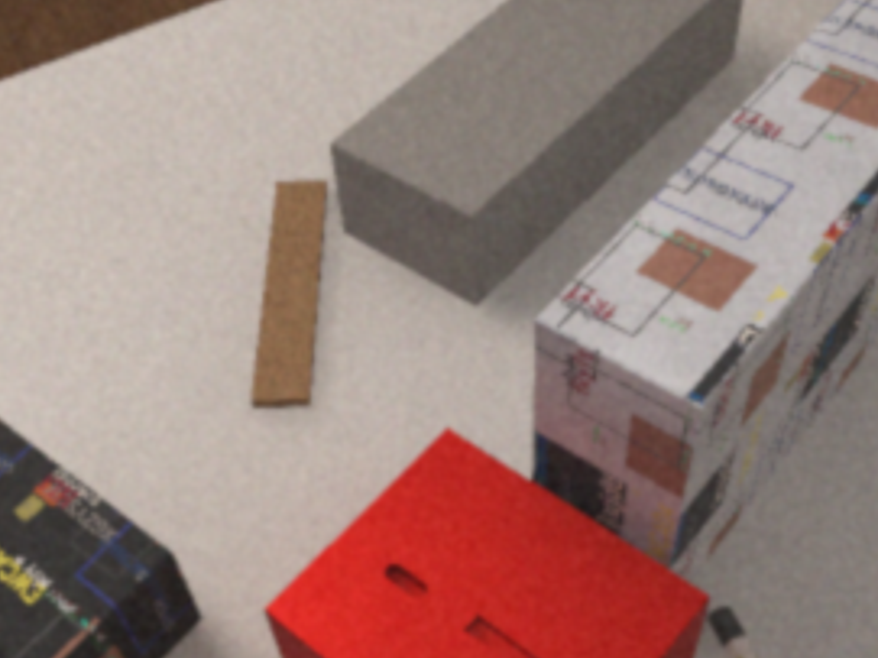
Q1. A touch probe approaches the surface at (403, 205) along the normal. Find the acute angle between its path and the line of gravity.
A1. 90 deg

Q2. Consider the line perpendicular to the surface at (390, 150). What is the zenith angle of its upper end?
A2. 1 deg

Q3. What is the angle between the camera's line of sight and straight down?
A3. 41 deg

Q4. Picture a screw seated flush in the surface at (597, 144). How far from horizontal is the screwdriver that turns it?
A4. 0 deg

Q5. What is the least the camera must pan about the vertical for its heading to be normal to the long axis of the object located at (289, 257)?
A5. 90 deg

